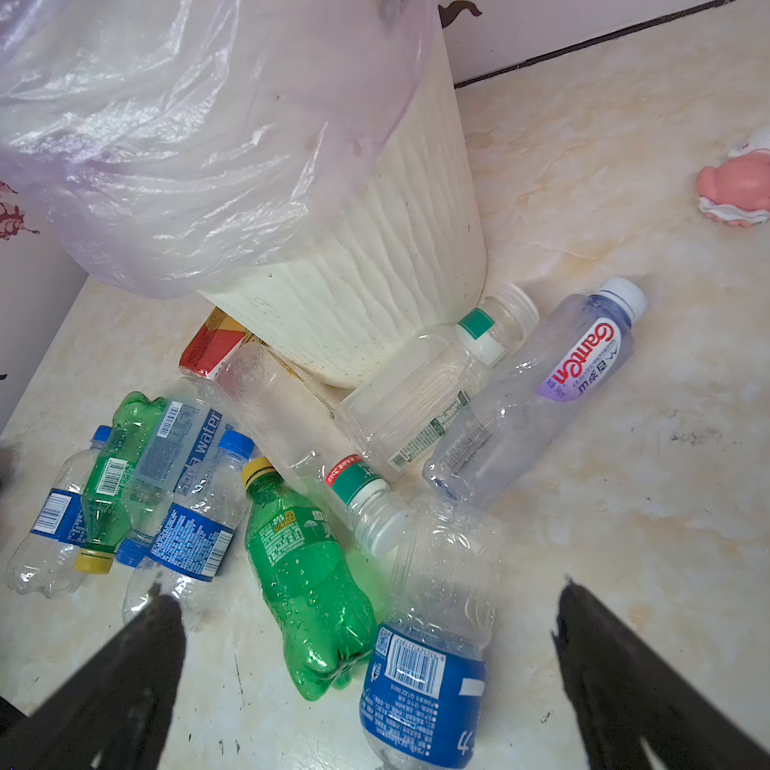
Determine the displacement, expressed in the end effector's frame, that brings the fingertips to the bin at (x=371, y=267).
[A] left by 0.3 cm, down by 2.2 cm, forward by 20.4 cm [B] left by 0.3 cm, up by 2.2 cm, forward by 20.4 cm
B
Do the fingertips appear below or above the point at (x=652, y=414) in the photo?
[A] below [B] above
A
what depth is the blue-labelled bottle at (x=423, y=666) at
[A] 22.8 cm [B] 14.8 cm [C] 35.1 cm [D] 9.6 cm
A
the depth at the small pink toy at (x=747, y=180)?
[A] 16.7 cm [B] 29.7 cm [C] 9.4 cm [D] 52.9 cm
B
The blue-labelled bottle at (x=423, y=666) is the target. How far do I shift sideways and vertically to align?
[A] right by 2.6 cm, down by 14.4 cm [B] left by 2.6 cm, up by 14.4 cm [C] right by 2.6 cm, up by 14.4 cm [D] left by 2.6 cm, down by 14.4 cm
A
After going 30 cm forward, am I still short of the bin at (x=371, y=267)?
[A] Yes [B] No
B
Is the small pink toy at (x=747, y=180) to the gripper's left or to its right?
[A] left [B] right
B
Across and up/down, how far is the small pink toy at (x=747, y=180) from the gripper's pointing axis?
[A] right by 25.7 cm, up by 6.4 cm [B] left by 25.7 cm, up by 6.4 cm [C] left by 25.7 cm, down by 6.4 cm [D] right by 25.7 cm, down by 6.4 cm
A
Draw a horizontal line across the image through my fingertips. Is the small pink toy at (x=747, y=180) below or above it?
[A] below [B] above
B
